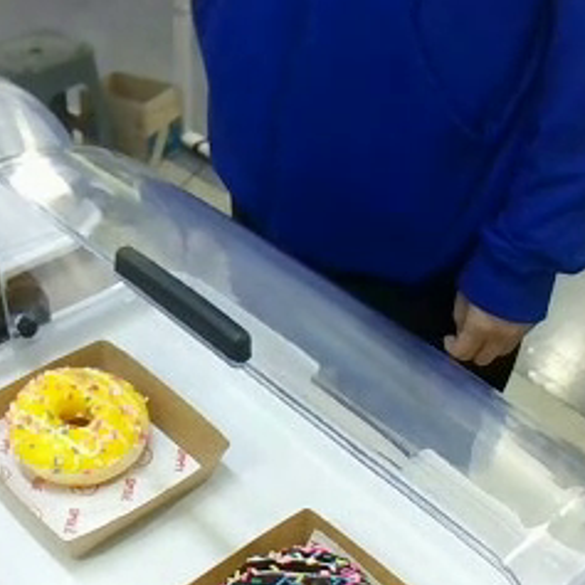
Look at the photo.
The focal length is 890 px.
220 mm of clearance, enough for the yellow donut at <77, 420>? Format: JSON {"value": true}
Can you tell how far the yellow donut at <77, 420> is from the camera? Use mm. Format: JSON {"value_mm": 596}
